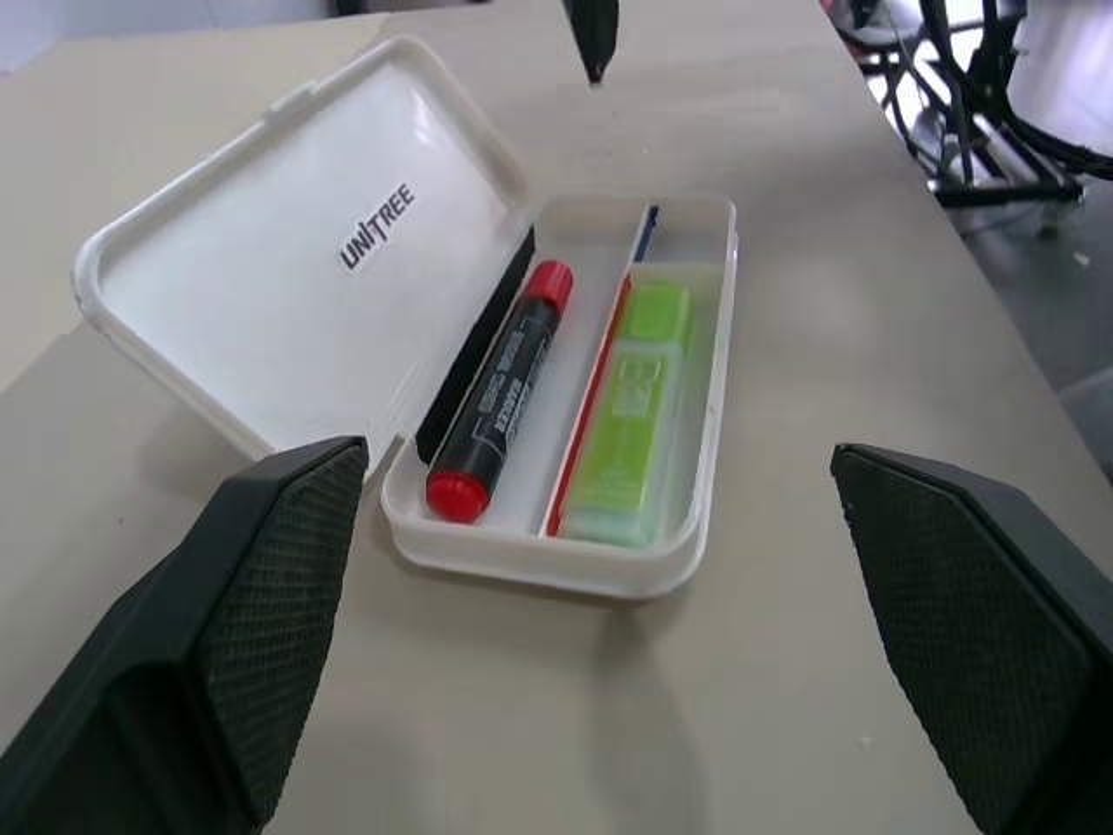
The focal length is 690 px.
Operator: How wide does the hand have to open to take the green marker? Tell me briefly.
Robot: Edge to edge, the green marker spans 0.024m.
